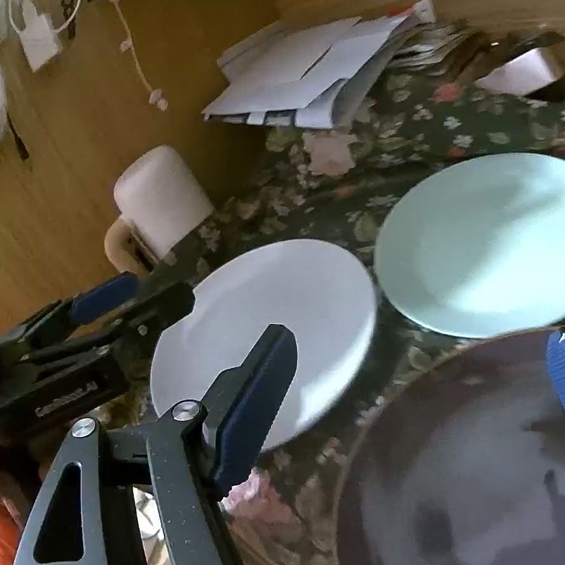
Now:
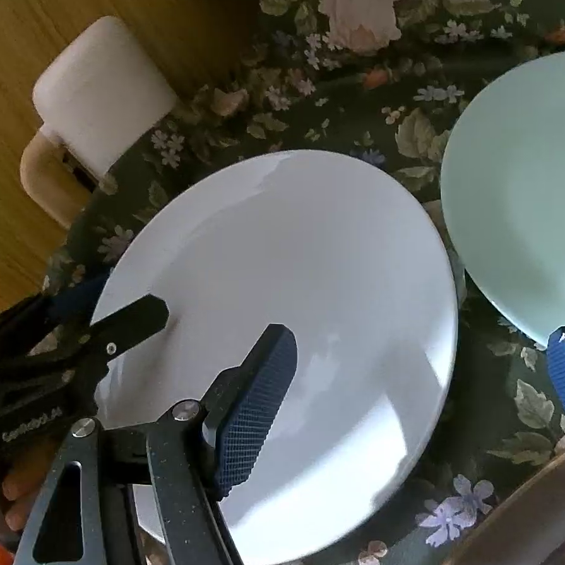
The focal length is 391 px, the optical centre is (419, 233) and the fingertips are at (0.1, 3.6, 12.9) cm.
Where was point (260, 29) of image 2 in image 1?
[266, 160]
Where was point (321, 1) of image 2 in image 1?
[305, 143]
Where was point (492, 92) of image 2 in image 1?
[412, 194]
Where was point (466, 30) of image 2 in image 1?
[394, 158]
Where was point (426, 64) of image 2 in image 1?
[374, 180]
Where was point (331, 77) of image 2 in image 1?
[315, 192]
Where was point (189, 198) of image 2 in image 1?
[222, 270]
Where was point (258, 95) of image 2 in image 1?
[267, 205]
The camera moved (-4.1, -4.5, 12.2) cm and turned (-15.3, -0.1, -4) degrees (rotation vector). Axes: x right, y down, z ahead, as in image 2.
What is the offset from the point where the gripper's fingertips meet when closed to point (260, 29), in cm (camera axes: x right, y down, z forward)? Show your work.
Match in image 1: (266, 160)
Lens distortion: too large to triangulate
Estimated depth ≈ 22.8 cm
Right of the camera ≈ -11.0 cm
Down from the camera ≈ -14.2 cm
From the fingertips = (right, down, depth) − fingertips = (-11.0, -14.2, 22.8) − (0.1, 3.6, 12.9) = (-11.1, -17.8, 9.9) cm
Between the fingers? no
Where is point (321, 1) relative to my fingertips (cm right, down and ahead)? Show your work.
Match in image 1: (305, 143)
Lens distortion: too large to triangulate
Estimated depth ≈ 20.2 cm
Right of the camera ≈ -6.0 cm
Down from the camera ≈ -14.1 cm
From the fingertips = (right, down, depth) − fingertips = (-6.0, -14.1, 20.2) − (0.1, 3.6, 12.9) = (-6.1, -17.7, 7.3) cm
Between the fingers? no
